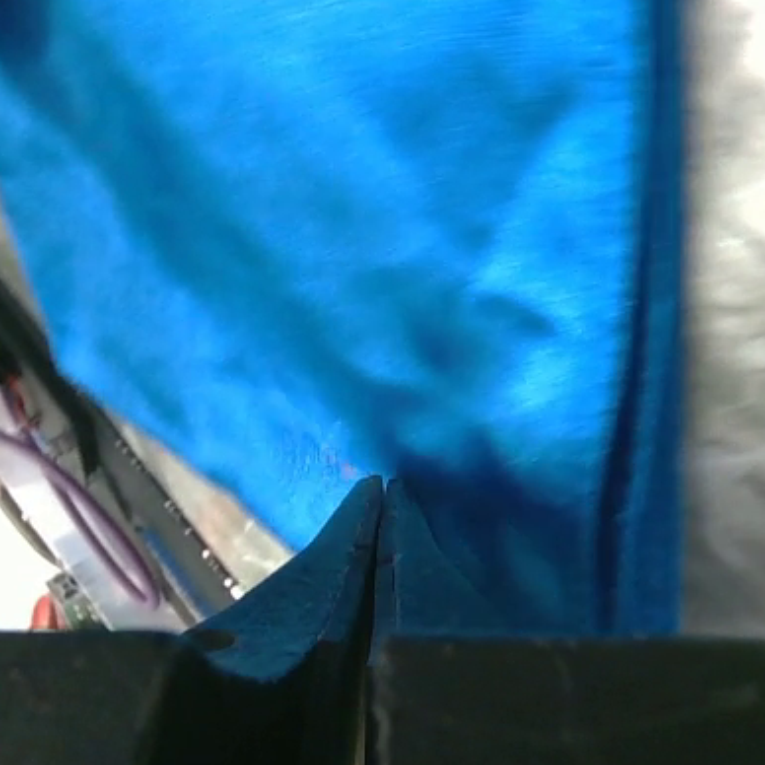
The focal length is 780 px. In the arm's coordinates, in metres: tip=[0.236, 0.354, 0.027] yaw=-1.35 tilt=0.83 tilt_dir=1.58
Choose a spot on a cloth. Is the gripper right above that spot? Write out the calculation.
Cloth: pixel (342, 192)
Where the gripper would land: (412, 480)
Gap right in the picture ~ -0.015 m
Gap up in the picture ~ 0.058 m
Picture right, in the arm's axes = (cos(yaw), sin(yaw)) = (cos(-1.35), sin(-1.35)) = (0.219, -0.976)
Picture up, in the arm's axes = (-sin(yaw), cos(yaw)) = (0.976, 0.219)
Move = gap right * picture right + gap up * picture up = -0.015 * (0.219, -0.976) + 0.058 * (0.976, 0.219) = (0.053, 0.027) m
Target = tip + move = (0.236, 0.354) + (0.053, 0.027) = (0.289, 0.381) m
Distance to move = sqrt(0.053**2 + 0.027**2) = 0.059 m
Lined up (within 0.02 m)? 0.059 >= 0.02, so no
